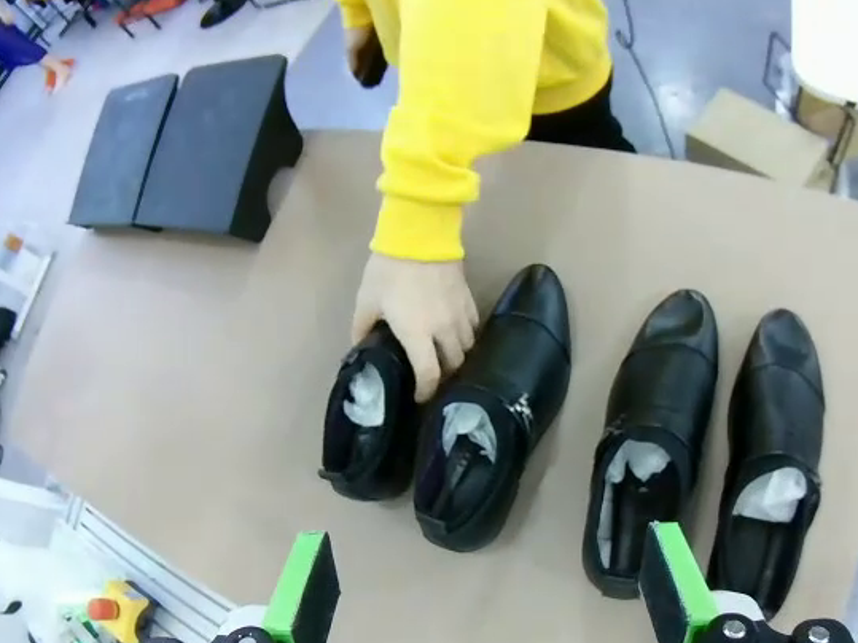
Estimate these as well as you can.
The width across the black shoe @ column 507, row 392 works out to 4 in.
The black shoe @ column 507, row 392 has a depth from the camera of 18 in.
